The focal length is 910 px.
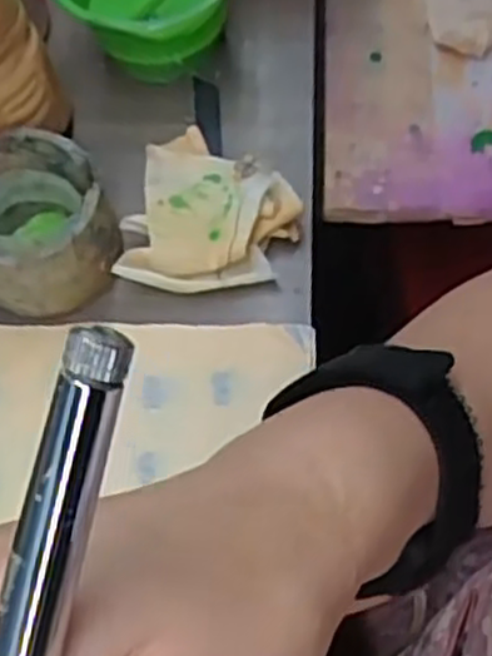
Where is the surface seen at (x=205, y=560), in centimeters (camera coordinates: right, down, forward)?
(-0.7, 3.8, 14.9)

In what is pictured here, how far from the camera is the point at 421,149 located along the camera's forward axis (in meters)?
0.671

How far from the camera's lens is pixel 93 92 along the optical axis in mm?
644

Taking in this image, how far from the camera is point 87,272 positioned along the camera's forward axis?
54.2cm

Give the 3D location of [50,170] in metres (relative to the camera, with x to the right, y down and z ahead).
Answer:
(-0.111, -0.088, 0.572)

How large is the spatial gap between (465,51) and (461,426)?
546 mm

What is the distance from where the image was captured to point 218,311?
1.812ft

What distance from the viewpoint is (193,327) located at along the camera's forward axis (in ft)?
1.805

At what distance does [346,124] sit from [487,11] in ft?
0.484

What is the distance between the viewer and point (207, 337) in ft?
1.791

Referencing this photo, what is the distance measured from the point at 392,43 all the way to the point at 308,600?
63.2 cm

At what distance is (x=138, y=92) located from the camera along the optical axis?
64.9 centimetres

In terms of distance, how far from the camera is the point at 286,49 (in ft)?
2.222

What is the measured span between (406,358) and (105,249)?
0.348m

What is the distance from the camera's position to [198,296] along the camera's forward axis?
55.6cm

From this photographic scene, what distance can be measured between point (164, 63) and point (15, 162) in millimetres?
126

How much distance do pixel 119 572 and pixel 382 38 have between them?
64.8 cm

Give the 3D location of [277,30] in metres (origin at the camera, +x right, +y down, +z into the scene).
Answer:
(0.025, -0.207, 0.689)
